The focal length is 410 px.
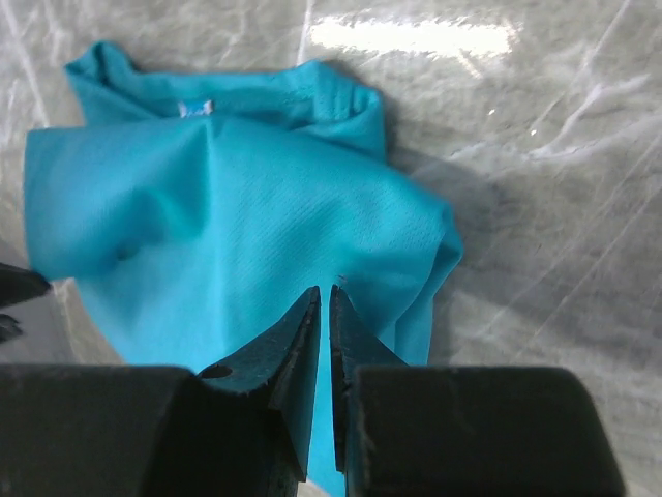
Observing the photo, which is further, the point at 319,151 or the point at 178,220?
the point at 178,220

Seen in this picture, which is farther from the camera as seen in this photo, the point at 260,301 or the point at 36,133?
the point at 36,133

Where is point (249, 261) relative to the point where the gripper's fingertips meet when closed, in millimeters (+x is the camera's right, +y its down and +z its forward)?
(-30, -13, 11)

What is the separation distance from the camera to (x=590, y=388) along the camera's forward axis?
0.14m

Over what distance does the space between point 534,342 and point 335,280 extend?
0.07 meters

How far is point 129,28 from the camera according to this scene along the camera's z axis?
0.21 metres

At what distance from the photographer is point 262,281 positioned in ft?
0.53

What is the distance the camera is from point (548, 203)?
12.3 centimetres

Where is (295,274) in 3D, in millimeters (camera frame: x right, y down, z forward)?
(-17, 11, 156)

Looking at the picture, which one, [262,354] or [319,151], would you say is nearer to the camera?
[262,354]

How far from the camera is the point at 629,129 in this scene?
0.10 metres

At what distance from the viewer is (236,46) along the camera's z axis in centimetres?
17.1

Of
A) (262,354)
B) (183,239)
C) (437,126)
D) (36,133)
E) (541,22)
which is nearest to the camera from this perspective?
(262,354)

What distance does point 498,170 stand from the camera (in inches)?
5.03

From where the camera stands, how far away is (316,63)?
14.5cm

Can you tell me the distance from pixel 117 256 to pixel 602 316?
22.1cm

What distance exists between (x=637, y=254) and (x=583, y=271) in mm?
15

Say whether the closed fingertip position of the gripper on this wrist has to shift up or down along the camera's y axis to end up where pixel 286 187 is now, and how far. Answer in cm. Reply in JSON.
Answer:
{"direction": "up", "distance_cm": 3.9}

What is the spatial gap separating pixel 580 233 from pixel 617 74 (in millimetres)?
44

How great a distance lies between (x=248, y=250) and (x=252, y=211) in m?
0.02

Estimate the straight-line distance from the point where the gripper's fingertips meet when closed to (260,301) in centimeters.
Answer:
3.2

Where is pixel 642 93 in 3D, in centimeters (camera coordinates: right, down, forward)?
(7.6, -3.8, 10.1)

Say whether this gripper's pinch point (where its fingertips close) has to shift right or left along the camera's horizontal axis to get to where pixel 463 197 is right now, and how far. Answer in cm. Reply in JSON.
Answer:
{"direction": "right", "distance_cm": 4.8}

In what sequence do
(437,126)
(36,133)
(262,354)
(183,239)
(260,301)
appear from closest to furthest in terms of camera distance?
(262,354)
(437,126)
(260,301)
(183,239)
(36,133)

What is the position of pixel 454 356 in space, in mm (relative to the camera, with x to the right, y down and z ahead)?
(47, 45, 165)

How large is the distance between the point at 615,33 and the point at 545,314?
0.08m

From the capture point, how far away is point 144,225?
194 millimetres
